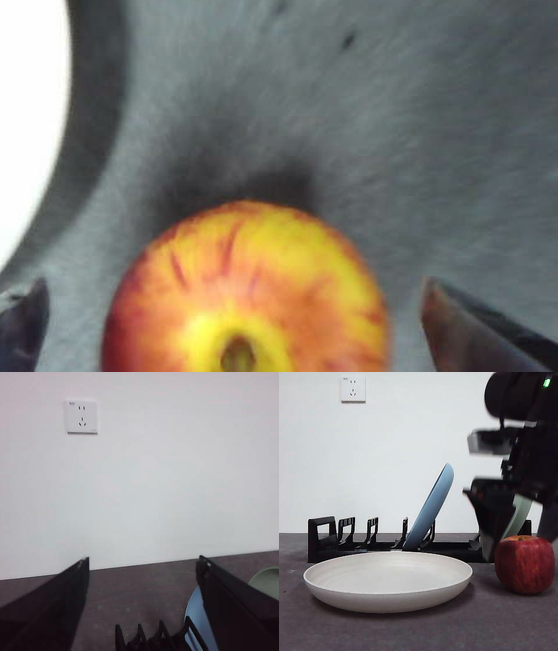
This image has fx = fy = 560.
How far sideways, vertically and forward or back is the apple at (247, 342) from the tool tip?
0.2cm right, 0.1cm down and 1.8cm back
